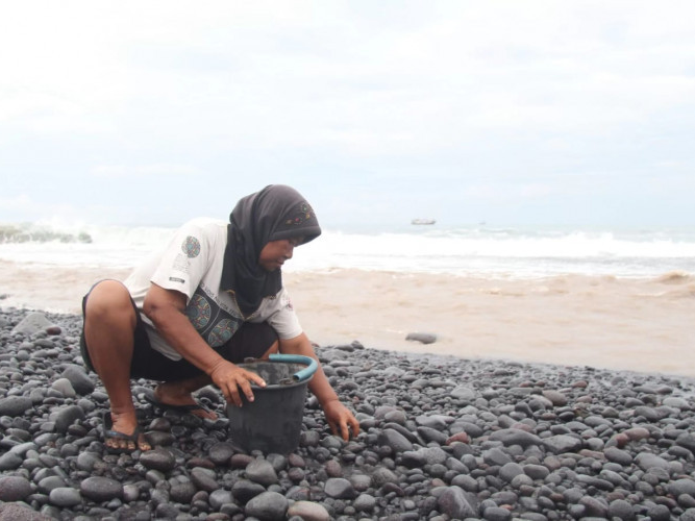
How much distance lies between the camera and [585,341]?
6.48 metres

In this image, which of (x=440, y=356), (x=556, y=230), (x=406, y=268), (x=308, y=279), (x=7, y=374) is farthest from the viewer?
(x=556, y=230)

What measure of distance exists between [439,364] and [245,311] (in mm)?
2861

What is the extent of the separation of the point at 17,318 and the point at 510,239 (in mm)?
27091

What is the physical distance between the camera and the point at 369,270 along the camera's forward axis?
13709mm

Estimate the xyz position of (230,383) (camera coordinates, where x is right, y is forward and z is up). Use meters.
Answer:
(-0.49, 2.60, -0.52)

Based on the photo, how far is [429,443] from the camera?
3.17m

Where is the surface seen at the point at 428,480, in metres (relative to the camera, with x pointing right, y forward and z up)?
(0.36, 2.72, -0.97)

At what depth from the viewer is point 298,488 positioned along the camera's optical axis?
8.41ft

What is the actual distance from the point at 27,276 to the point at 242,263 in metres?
10.9

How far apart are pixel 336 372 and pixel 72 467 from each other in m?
2.26

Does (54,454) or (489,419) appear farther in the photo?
(489,419)

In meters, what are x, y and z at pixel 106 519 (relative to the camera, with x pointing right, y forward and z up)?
(-0.87, 2.23, -0.93)

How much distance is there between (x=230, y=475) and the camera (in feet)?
8.61

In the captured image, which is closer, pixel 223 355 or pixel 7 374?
pixel 223 355

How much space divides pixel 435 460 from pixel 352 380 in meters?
1.53

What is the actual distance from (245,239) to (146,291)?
0.51m

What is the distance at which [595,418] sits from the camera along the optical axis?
11.7 ft

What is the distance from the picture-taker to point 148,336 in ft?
9.57

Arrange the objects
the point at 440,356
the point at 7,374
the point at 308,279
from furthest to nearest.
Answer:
1. the point at 308,279
2. the point at 440,356
3. the point at 7,374

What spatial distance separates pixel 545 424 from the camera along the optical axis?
349 cm

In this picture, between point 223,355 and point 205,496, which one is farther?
point 223,355

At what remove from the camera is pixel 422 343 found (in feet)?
21.3
